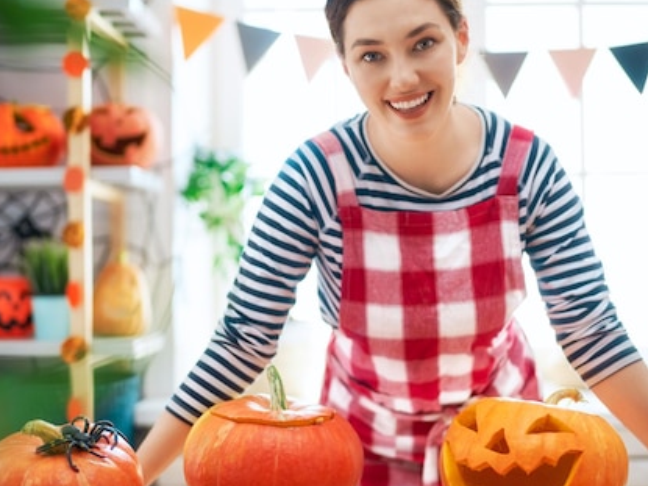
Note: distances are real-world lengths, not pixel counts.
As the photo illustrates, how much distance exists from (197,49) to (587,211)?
123 cm

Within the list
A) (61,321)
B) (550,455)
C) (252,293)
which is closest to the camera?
(550,455)

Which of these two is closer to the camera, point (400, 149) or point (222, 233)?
point (400, 149)

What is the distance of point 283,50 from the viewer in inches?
107

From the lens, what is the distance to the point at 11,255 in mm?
2395

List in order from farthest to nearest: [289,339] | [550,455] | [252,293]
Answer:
[289,339] > [252,293] > [550,455]

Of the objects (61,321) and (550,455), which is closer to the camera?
(550,455)

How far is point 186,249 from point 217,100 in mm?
514

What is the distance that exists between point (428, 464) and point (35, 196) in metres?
1.52

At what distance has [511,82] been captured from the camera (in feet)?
7.64

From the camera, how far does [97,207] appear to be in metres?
2.41

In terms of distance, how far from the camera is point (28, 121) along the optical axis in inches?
85.4

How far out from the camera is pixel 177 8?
2.30 m

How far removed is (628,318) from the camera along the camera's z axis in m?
2.63

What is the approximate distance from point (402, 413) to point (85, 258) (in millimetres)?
1015

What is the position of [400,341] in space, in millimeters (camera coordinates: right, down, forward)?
(113, 145, 1314)

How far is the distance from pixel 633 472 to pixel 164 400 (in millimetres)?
1207

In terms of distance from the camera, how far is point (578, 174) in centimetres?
265

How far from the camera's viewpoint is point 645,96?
2645mm

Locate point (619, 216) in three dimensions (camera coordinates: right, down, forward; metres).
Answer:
(0.87, -0.08, 2.64)

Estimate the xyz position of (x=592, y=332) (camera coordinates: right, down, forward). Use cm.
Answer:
(35, 11, 114)

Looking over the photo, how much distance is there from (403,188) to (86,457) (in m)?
0.60
